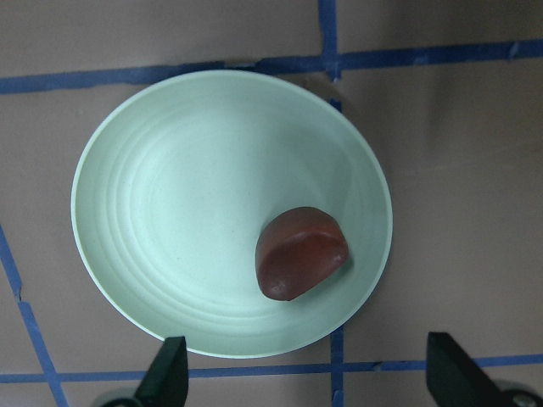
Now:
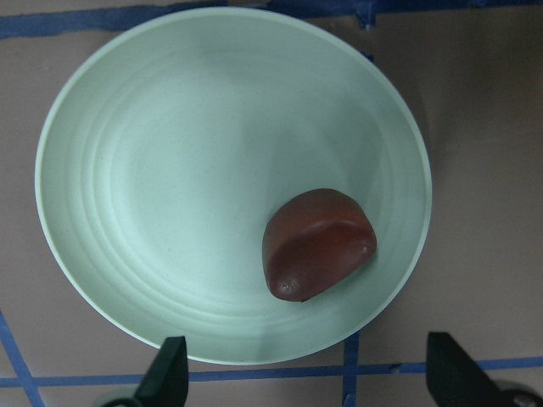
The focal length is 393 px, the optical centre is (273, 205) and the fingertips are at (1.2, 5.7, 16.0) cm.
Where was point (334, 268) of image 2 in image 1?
[314, 271]
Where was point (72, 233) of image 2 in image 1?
[98, 244]
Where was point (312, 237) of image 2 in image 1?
[294, 245]
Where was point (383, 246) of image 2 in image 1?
[357, 254]
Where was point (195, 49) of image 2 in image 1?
[199, 99]
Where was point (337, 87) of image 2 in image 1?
[312, 127]
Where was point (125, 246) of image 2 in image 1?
[141, 255]
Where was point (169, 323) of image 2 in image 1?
[177, 322]
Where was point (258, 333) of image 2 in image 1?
[253, 331]
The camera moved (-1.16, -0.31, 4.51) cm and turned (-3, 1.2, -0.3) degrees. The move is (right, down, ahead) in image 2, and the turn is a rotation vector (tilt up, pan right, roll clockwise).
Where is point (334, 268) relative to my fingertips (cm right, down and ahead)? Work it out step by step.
In image 1: (314, 271)
Lens distortion: small
With the camera's turn undone = (314, 271) rotated by (3, -1.2, 0.3) degrees = (305, 250)
Disparity in x = 305 − 334 = -29 px
Pixels from centre = 305 − 273 = 32 px
Depth = (focal length × move right − pixels from centre × move ahead) / disparity = (393 × (-1.16) − 32 × 4.51) / (-29) = (-455.88 − 144.32) / (-29) = -600.2 / (-29) = 20.7 cm
Right of the camera = (x − centre x) × depth / focal length = (334 − 273) × 20.7 / 393 = 3.2 cm
Down from the camera = (y − centre y) × depth / focal length = (268 − 205) × 20.7 / 393 = 3.3 cm
Offset = (right, down, depth) − fingertips = (3.2, 3.3, 20.7) − (1.2, 5.7, 16.0) = (2.0, -2.4, 4.7) cm
Between the fingers? no
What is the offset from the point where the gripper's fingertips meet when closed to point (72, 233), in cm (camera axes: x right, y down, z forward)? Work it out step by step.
In image 1: (98, 244)
Lens distortion: small
With the camera's turn undone = (98, 244) rotated by (3, -1.2, 0.3) degrees = (89, 223)
Disparity in x = 89 − 72 = 17 px
Pixels from centre = 89 − 273 = -184 px
Depth = (focal length × move right − pixels from centre × move ahead) / disparity = (393 × (-1.16) − (-184) × 4.51) / 17 = (-455.88 − (-829.84)) / 17 = 373.96 / 17 = 22.0 cm
Right of the camera = (x − centre x) × depth / focal length = (72 − 273) × 22.0 / 393 = -11.3 cm
Down from the camera = (y − centre y) × depth / focal length = (233 − 205) × 22.0 / 393 = 1.6 cm
Offset = (right, down, depth) − fingertips = (-11.3, 1.6, 22.0) − (1.2, 5.7, 16.0) = (-12.5, -4.1, 6.0) cm
Between the fingers? no
